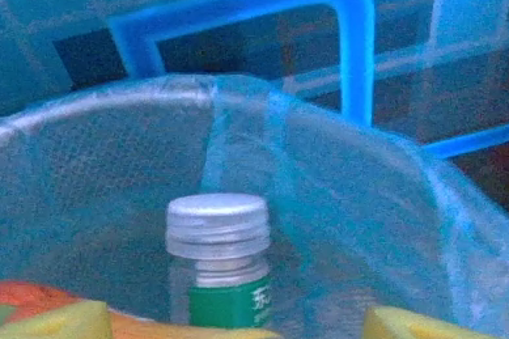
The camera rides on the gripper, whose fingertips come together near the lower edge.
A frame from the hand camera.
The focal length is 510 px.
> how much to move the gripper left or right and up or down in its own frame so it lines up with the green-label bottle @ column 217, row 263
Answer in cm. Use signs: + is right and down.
(-0.6, 5.3)
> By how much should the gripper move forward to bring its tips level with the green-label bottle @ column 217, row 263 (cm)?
8.2
